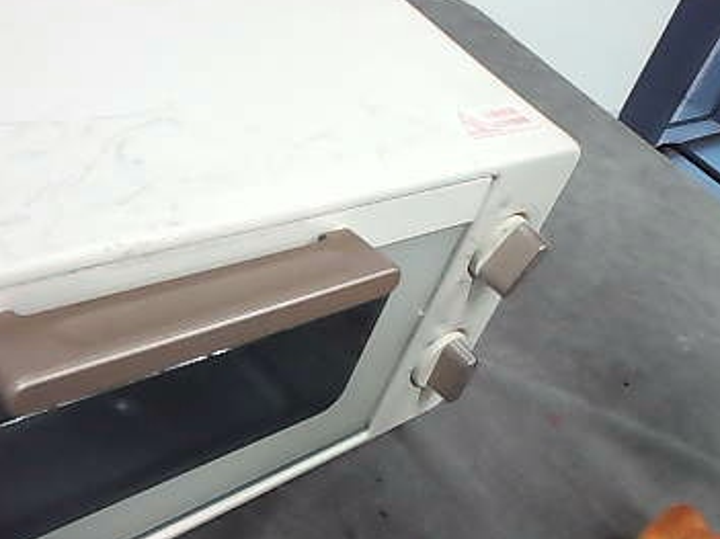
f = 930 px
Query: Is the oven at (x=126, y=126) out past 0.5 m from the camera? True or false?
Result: false
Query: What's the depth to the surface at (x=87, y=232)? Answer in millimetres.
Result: 256 mm, roughly.
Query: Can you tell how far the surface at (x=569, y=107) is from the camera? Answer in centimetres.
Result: The depth is 98.2 cm.
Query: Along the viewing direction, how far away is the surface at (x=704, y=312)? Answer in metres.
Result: Depth: 0.747 m.
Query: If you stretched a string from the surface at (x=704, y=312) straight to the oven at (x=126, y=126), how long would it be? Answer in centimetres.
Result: Roughly 57.7 cm in a straight line.
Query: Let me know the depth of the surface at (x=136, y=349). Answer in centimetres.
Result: I'd say 24.7 cm.
